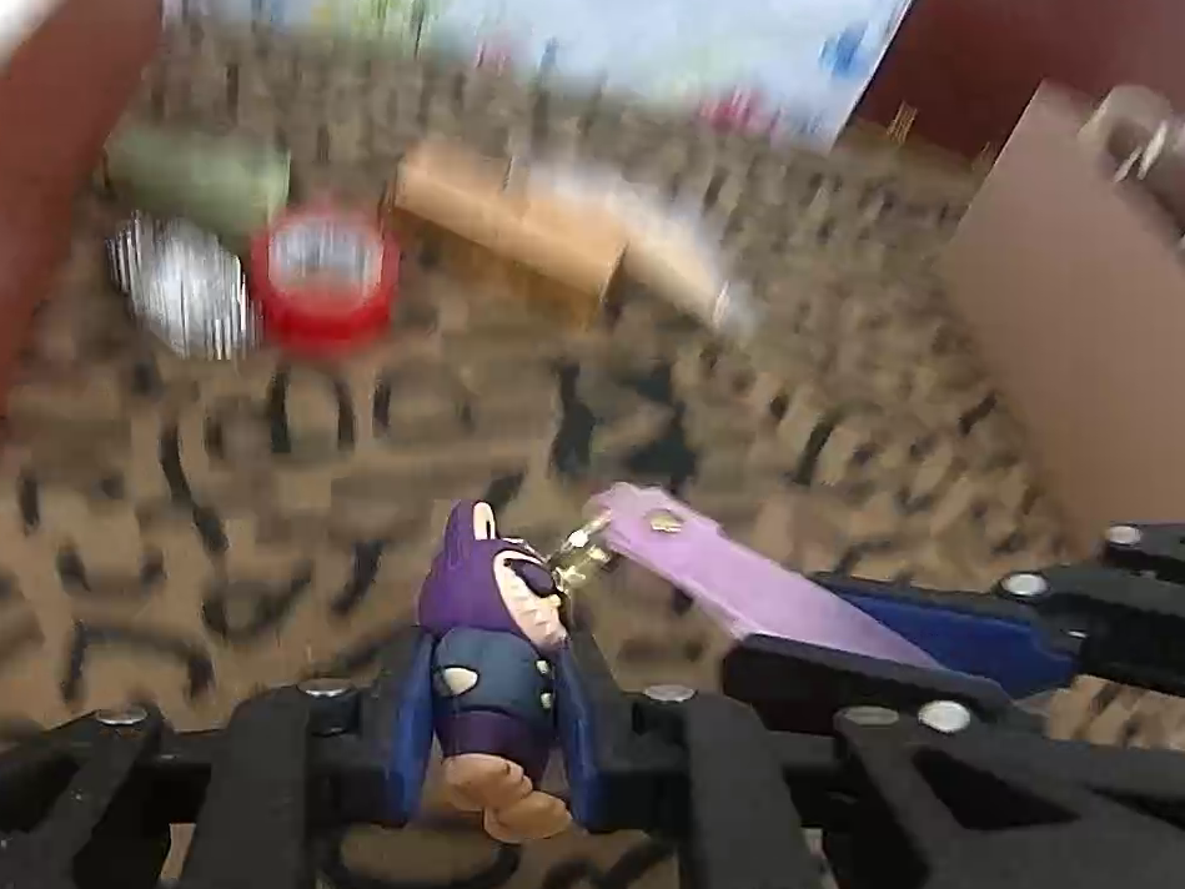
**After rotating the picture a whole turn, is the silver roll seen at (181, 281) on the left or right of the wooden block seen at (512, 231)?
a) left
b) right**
a

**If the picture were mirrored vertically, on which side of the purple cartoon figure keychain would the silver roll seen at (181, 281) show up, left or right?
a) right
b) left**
b

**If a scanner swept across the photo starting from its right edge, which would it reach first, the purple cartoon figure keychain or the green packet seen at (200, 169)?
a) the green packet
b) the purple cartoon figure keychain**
b

